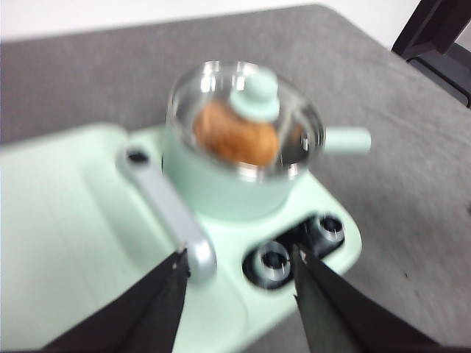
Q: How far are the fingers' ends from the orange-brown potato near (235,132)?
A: 214 mm
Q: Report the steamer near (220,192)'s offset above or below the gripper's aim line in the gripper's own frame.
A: down by 49 mm
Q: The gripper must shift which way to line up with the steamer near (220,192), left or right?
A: left
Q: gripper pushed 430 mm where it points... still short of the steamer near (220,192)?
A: no
